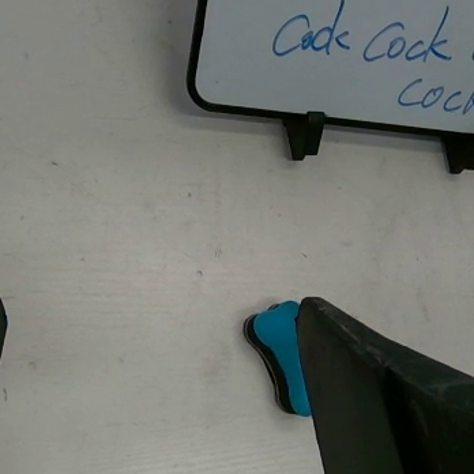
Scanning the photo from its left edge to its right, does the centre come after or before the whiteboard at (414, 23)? before
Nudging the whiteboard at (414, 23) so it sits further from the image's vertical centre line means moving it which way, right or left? right
